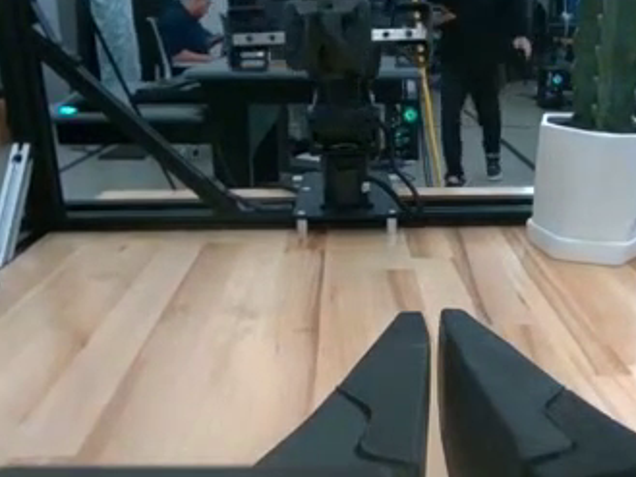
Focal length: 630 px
point [173, 217]-point [600, 371] closer to camera: point [600, 371]
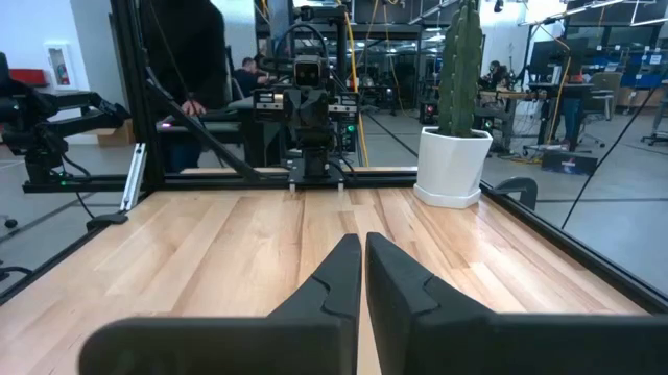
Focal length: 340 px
point [540, 156]-point [469, 120] closer to camera: point [469, 120]
